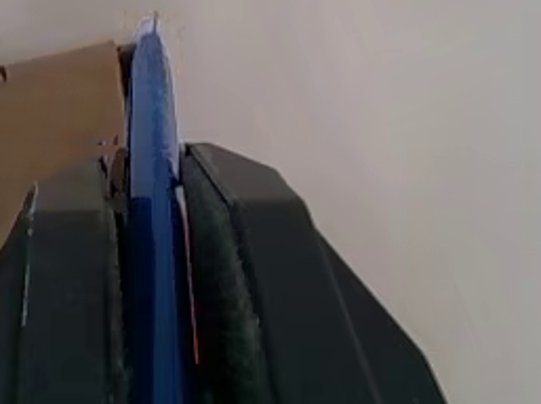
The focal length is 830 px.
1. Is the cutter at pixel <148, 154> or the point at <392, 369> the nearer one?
point at <392, 369>
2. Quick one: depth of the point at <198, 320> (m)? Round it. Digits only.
0.08
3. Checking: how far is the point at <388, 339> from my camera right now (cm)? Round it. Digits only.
7
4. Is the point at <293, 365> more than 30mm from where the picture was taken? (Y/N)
Y
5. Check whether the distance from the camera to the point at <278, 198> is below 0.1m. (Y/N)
Y
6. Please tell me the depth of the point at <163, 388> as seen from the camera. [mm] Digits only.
68
